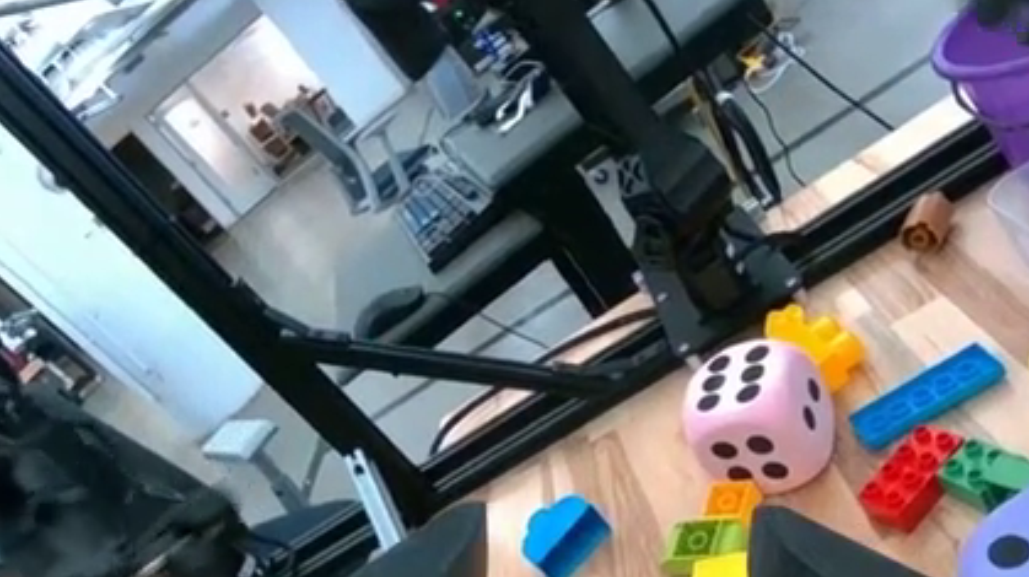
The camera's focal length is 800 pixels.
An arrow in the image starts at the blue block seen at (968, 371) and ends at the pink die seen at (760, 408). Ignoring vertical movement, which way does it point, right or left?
left
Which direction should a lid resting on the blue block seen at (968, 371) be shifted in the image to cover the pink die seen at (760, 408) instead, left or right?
left
